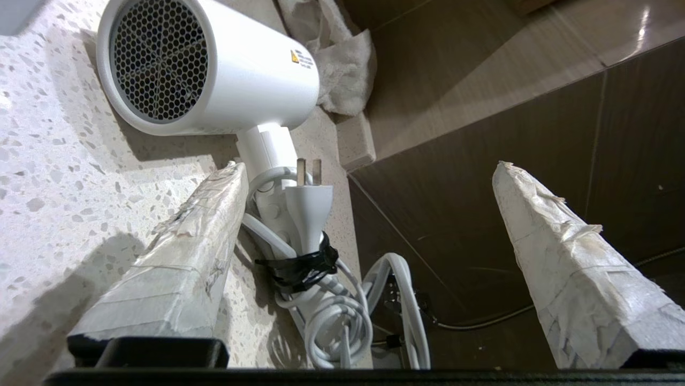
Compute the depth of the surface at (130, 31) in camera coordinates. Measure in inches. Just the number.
7.9
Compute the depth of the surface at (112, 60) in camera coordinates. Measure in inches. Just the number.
8.0
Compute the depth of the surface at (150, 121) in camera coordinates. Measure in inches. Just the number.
8.3
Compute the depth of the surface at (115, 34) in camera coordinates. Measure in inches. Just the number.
8.0
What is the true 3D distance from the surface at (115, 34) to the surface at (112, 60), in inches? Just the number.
0.6
